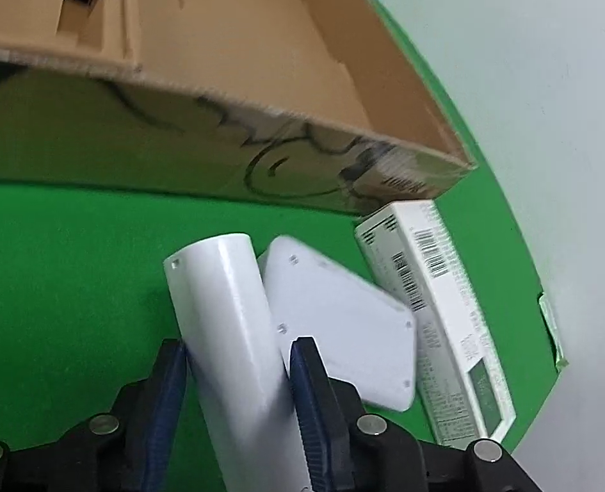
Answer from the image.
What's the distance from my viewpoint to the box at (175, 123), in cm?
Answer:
15.0 centimetres
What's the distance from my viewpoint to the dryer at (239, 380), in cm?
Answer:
10.9 centimetres
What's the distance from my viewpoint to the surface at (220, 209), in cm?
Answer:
22.3 centimetres
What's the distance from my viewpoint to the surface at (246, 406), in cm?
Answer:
10.8 centimetres
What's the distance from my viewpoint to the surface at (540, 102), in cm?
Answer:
63.0 centimetres
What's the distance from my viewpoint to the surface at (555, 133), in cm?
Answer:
61.2 centimetres
